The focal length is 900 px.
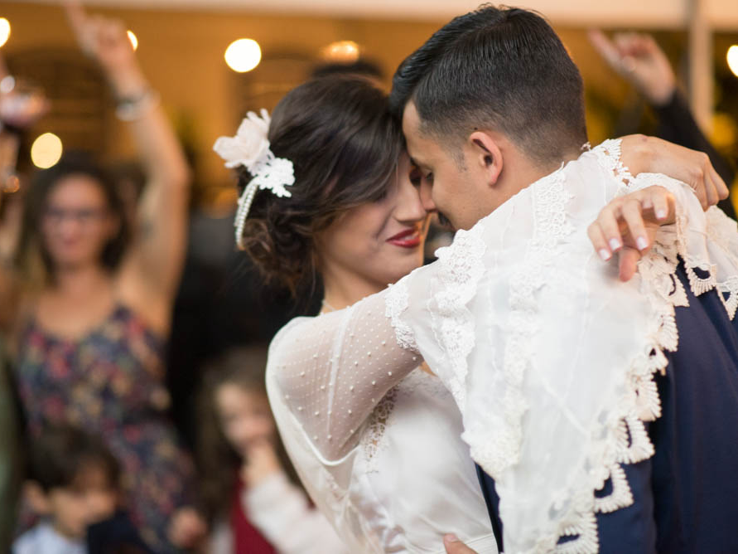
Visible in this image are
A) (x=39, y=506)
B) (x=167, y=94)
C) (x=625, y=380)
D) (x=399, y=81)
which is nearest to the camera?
(x=625, y=380)

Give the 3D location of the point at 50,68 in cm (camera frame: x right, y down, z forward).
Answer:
(-198, -129, 558)

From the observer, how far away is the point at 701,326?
1.35 m

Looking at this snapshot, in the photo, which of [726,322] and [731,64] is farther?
[731,64]

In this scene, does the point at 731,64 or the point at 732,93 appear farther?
the point at 732,93

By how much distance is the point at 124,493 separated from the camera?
3220mm

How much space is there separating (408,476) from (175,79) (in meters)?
4.55

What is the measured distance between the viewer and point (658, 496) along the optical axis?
4.31 feet

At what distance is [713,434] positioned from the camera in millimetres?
1311

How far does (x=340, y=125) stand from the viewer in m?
1.90

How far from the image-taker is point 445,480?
175 cm

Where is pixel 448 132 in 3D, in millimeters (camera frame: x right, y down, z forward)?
(139, -254, 1586)

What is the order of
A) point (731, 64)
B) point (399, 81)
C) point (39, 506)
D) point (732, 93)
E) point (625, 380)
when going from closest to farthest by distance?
1. point (625, 380)
2. point (399, 81)
3. point (39, 506)
4. point (731, 64)
5. point (732, 93)

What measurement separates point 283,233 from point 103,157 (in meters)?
3.96

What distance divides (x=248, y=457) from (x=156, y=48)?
111 inches

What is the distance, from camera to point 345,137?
1.89 metres

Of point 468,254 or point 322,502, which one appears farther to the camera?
point 322,502

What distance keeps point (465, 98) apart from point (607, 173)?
0.29 metres

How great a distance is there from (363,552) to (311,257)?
655 millimetres

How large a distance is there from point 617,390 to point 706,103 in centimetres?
295

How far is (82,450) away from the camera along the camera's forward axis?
313 cm

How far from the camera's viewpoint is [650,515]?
4.03ft

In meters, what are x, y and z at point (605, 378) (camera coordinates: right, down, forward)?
(0.32, 0.14, 1.23)
